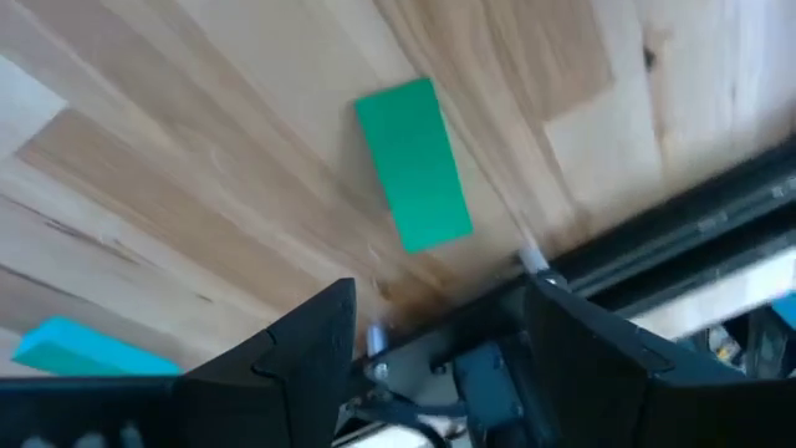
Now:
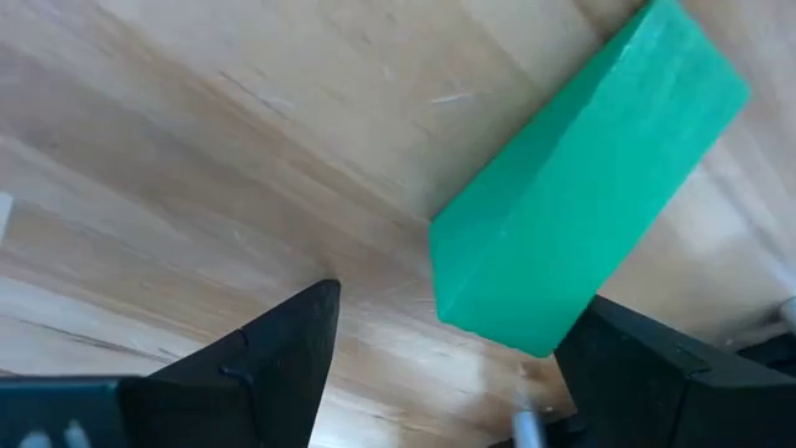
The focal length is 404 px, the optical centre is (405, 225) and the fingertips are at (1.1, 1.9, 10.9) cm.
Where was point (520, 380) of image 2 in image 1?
[375, 296]
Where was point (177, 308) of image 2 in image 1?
[150, 207]
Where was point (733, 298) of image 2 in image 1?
[495, 250]
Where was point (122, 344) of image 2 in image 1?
[88, 233]
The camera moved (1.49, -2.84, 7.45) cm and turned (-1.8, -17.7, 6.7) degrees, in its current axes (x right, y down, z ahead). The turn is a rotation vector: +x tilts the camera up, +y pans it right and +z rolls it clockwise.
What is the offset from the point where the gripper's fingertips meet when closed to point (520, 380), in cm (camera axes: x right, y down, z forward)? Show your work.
In image 1: (375, 296)
Lens distortion: small
Without the rotation = (375, 296) rotated by (1.8, 17.7, -6.7) degrees = (509, 280)
Parallax in y = 280 - 380 = -100 px
Pixels from centre = 280 - 225 = 55 px
Depth = (focal length * move down - pixels from centre * move ahead) / parallax = (404 * (-2.84) - 55 * 7.45) / (-100) = (-1147.36 - 409.75) / (-100) = -1557.11 / (-100) = 15.6 cm
Right of the camera = (x - centre x) * depth / focal length = (520 - 405) * 15.6 / 404 = 4.4 cm
Down from the camera = (y - centre y) * depth / focal length = (380 - 225) * 15.6 / 404 = 6.0 cm
Offset = (right, down, depth) - fingertips = (4.4, 6.0, 15.6) - (1.1, 1.9, 10.9) = (3.3, 4.1, 4.7) cm
Between the fingers? no
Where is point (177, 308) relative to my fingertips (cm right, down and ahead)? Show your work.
In image 1: (150, 207)
Lens distortion: small
Without the rotation = (150, 207) rotated by (1.8, 17.7, -6.7) degrees = (299, 217)
Parallax in x = 299 - 177 = 122 px
Pixels from centre = 299 - 405 = -106 px
Depth = (focal length * move right - pixels from centre * move ahead) / parallax = (404 * 1.49 - (-106) * 7.45) / 122 = (601.96 - (-789.7)) / 122 = 1391.66 / 122 = 11.4 cm
Right of the camera = (x - centre x) * depth / focal length = (177 - 405) * 11.4 / 404 = -6.4 cm
Down from the camera = (y - centre y) * depth / focal length = (308 - 225) * 11.4 / 404 = 2.3 cm
Offset = (right, down, depth) - fingertips = (-6.4, 2.3, 11.4) - (1.1, 1.9, 10.9) = (-7.5, 0.4, 0.5) cm
Between the fingers? no
